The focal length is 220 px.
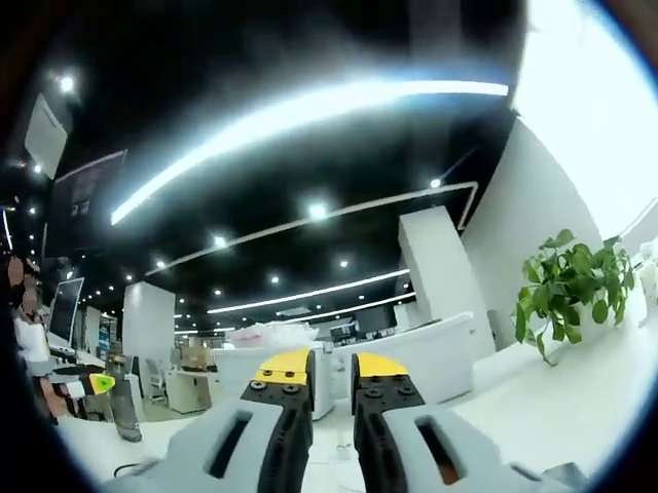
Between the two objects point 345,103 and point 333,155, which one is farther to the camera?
point 333,155

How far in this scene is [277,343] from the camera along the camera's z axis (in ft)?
2.119

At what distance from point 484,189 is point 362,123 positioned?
233.5 cm

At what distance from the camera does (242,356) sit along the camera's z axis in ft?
2.041

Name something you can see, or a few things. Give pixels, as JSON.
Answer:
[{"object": "potted plant", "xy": [567, 294]}, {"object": "cable", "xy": [116, 472]}]

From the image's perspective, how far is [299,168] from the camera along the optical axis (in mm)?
2462

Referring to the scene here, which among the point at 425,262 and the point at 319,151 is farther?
the point at 425,262

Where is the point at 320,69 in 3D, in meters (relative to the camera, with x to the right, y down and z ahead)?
(-0.166, -1.567, 1.440)

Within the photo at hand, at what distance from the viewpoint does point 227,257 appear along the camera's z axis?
12.432 feet

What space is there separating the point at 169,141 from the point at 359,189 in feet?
8.192

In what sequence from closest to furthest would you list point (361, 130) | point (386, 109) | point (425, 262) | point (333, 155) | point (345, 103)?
point (345, 103) < point (386, 109) < point (361, 130) < point (333, 155) < point (425, 262)

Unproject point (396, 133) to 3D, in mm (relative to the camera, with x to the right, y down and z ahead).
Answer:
(641, -1273, 2139)

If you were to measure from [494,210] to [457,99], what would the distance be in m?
1.855

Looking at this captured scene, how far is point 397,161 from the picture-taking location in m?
2.506

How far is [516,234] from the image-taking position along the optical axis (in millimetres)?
2240

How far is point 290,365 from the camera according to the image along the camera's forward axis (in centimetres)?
8.3

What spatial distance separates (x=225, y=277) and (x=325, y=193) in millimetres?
3132

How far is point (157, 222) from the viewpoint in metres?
2.597
